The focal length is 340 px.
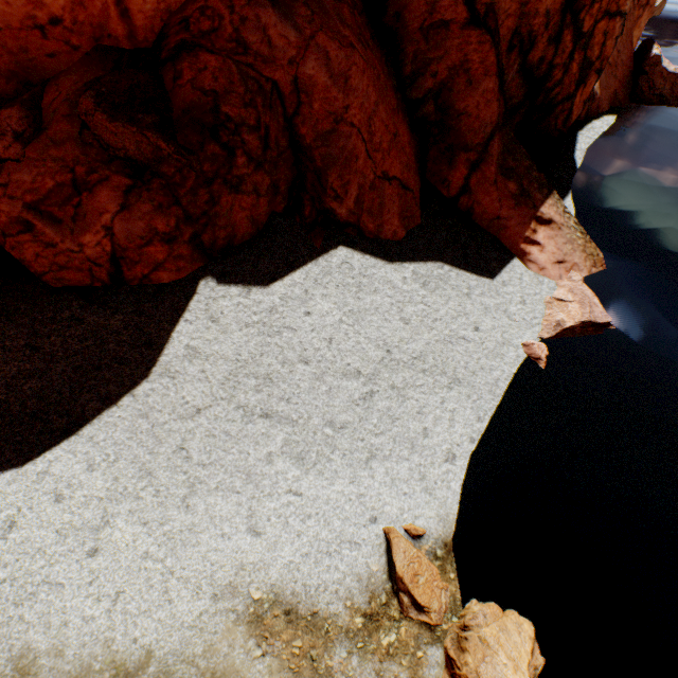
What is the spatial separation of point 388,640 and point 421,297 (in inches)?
300

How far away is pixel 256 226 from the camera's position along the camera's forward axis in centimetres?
889

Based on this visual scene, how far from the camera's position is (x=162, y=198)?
303 inches

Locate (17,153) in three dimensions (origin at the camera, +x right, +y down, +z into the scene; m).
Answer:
(-6.89, -3.99, 7.27)

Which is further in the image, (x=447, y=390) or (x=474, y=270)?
(x=474, y=270)

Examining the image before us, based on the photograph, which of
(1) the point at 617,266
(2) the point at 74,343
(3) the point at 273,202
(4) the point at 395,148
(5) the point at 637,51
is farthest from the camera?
(5) the point at 637,51

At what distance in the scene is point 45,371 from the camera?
714 centimetres

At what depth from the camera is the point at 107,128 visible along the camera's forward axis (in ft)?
24.6

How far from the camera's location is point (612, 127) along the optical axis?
20.8 m

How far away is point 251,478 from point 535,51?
64.6 feet

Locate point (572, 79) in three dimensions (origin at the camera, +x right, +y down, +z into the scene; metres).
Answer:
(11.22, -12.44, 16.28)

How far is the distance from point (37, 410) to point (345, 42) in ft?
38.2

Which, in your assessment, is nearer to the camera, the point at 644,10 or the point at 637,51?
the point at 637,51

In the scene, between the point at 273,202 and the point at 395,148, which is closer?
the point at 273,202

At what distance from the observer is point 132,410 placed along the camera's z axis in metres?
6.98

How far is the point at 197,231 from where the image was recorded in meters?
8.02

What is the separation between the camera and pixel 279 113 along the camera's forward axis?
28.7 ft

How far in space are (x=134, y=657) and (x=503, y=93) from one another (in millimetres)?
17616

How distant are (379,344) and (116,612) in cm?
700

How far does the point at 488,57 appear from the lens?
1118 centimetres

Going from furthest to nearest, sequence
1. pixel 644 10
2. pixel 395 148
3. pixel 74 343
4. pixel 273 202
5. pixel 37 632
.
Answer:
pixel 644 10 → pixel 395 148 → pixel 273 202 → pixel 74 343 → pixel 37 632

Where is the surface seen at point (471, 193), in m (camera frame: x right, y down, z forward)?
(4.63, -5.07, 11.80)

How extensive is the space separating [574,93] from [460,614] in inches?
880
